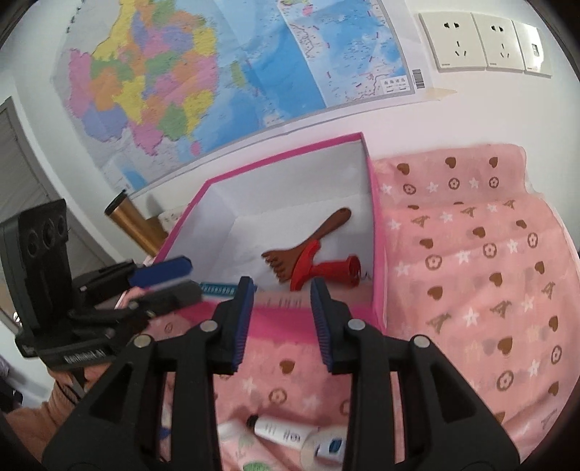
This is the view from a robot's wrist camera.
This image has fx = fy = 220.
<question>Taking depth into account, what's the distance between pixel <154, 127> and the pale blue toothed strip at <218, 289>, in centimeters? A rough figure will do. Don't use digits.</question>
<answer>thirty-seven centimetres</answer>
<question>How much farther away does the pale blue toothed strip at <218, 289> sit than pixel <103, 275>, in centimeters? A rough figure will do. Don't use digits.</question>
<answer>sixteen centimetres</answer>
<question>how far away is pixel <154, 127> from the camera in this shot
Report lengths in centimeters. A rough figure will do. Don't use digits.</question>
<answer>forty centimetres</answer>
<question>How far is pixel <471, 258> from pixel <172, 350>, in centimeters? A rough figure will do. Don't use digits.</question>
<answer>twenty-eight centimetres</answer>
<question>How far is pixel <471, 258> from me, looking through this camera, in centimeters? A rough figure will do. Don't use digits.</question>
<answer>eighteen centimetres</answer>
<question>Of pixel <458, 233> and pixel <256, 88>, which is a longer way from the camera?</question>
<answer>pixel <256, 88></answer>
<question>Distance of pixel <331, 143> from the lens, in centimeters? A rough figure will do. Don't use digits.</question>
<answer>twenty-nine centimetres</answer>
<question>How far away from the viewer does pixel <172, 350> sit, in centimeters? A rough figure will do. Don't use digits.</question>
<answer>six centimetres</answer>
